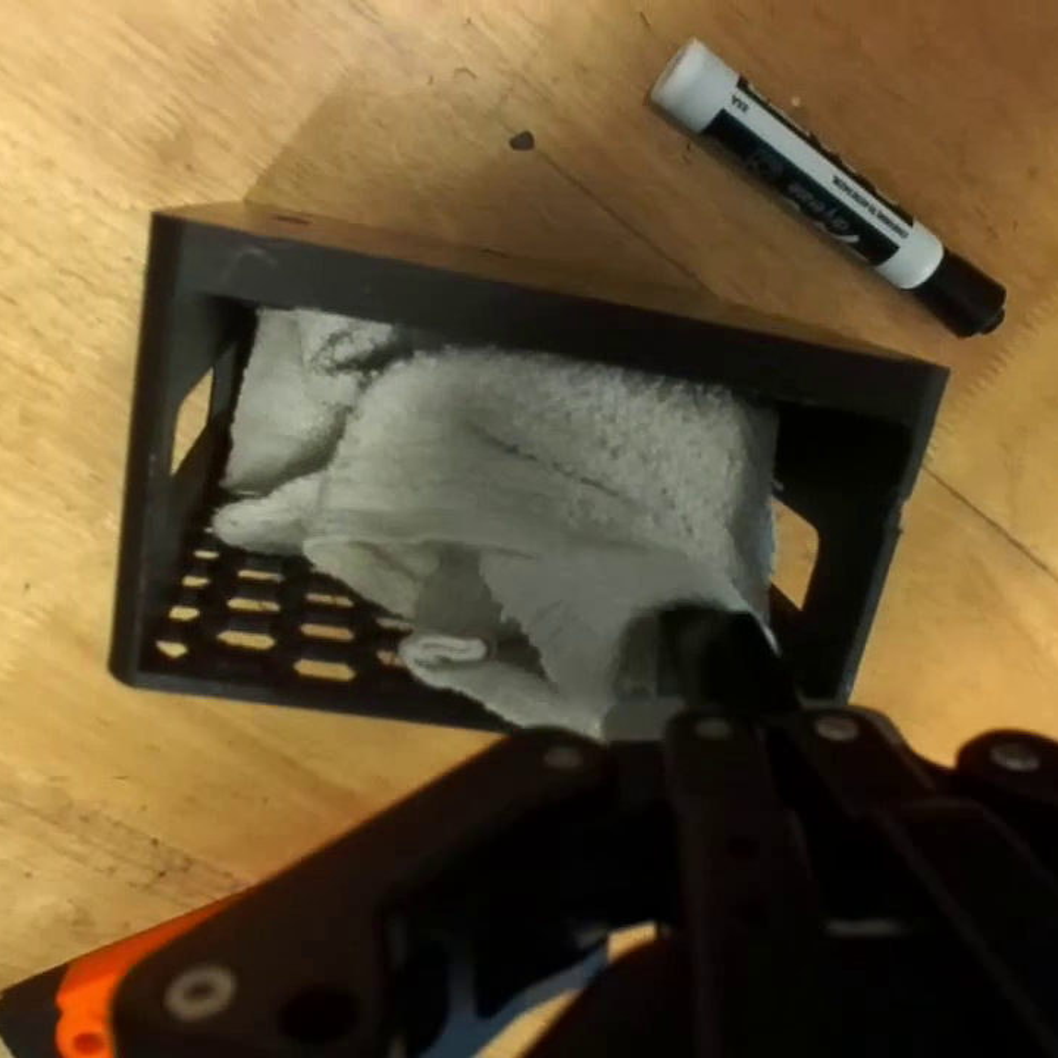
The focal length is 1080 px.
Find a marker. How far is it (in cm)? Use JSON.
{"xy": [706, 93], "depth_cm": 27.7}
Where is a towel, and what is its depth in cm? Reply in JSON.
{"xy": [522, 490], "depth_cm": 18.9}
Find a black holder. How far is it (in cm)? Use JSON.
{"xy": [241, 626], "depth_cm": 21.1}
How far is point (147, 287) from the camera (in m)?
0.17
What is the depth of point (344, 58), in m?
0.28
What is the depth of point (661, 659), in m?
0.16
